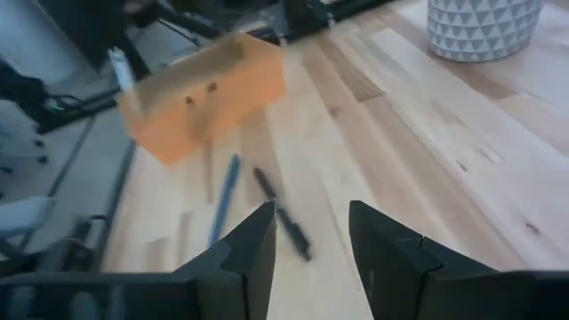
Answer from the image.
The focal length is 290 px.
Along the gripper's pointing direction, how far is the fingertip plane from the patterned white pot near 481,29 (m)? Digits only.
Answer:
0.296
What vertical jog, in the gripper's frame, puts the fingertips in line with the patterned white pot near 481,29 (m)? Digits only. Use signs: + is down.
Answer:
-0.084
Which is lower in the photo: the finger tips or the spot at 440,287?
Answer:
the spot at 440,287
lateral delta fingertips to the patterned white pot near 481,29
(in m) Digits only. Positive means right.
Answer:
0.233
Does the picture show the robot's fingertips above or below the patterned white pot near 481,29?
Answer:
below
